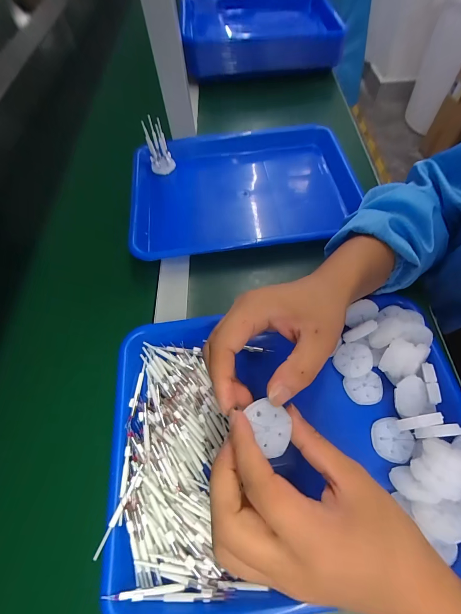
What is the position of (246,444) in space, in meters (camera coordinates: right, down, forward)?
(0.010, 0.084, 0.175)

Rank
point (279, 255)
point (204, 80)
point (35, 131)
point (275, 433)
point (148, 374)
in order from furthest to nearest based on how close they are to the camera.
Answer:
point (35, 131)
point (204, 80)
point (279, 255)
point (148, 374)
point (275, 433)

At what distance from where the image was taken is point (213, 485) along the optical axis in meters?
0.180

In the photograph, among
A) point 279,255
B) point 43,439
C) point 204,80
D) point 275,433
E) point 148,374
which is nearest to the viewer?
point 275,433

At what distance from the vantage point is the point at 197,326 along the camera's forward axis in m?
0.322

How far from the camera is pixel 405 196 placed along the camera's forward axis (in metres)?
0.304

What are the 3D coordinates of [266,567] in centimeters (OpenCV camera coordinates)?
(2.0, 14.4, 15.6)

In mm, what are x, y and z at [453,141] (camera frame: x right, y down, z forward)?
(1121, -828, 1414)

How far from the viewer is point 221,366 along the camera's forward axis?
0.207 metres

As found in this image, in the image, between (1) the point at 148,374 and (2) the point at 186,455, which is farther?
(1) the point at 148,374

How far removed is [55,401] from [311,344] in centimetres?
75.2

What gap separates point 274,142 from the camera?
1.606ft

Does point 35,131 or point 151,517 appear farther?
point 35,131

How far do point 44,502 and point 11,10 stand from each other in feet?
8.324

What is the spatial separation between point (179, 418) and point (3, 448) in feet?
2.030

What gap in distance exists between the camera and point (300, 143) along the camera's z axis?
495 millimetres

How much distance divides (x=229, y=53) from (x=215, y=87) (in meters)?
0.062

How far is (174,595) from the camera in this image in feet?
0.727

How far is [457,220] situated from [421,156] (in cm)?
169.3

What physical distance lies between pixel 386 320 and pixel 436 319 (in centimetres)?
9.5

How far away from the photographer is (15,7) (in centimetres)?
167.8

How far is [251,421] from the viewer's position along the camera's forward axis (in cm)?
20.1

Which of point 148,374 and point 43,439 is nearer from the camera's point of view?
point 148,374
